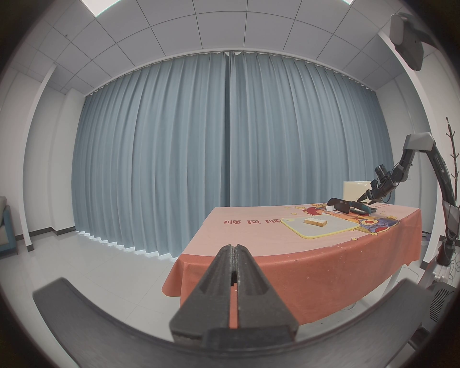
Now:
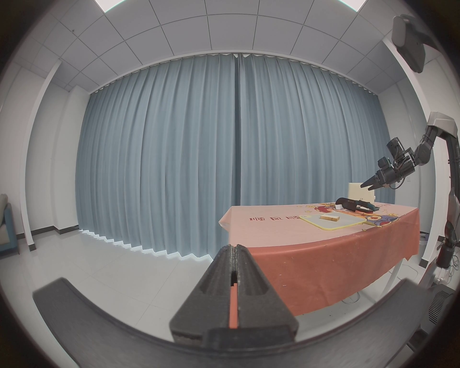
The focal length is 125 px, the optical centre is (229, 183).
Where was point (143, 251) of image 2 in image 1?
[136, 252]
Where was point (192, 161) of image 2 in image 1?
[181, 161]
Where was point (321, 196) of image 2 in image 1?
[316, 196]
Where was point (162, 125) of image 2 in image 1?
[153, 126]
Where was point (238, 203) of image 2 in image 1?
[227, 204]
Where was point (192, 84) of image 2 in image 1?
[182, 84]
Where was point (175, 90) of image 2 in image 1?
[165, 91]
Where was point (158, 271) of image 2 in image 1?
[149, 271]
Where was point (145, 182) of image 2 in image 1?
[136, 183]
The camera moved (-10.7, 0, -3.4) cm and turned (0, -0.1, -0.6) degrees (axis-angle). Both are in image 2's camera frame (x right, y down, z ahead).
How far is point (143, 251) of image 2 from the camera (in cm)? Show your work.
Match in image 1: (136, 252)
Lens distortion: too large to triangulate
Depth ≈ 132.6 cm
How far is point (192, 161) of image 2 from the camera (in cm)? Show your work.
Match in image 1: (181, 161)
Lens distortion: small
Corrected for the turn = (181, 161) rotated by (0, 0.1, 0.6) degrees = (181, 161)
Shift in x = 181 − 192 = -11 px
Pixels from centre = 181 − 229 = -48 px
Depth = (focal length × move right − pixels from centre × move ahead) ÷ shift = (125 × (-10.7) − (-48) × (-3.4)) ÷ (-11) = (-1337.5 − 163.2) ÷ (-11) = -1500.7 ÷ (-11) = 136.4 cm
